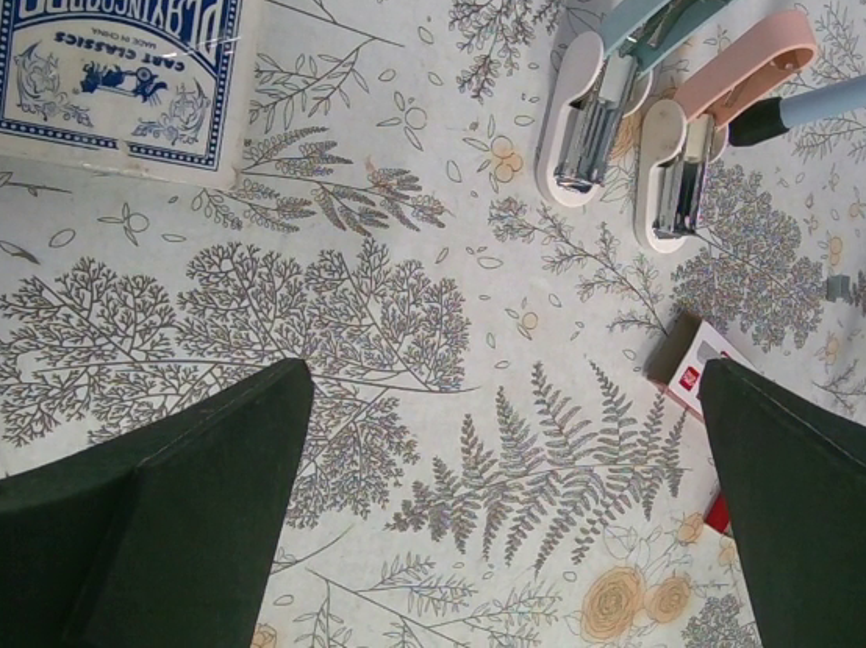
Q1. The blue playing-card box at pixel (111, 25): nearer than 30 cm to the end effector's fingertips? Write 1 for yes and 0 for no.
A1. 1

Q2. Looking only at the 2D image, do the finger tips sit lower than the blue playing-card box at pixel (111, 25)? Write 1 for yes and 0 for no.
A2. 1

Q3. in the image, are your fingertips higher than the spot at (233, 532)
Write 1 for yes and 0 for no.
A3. 1

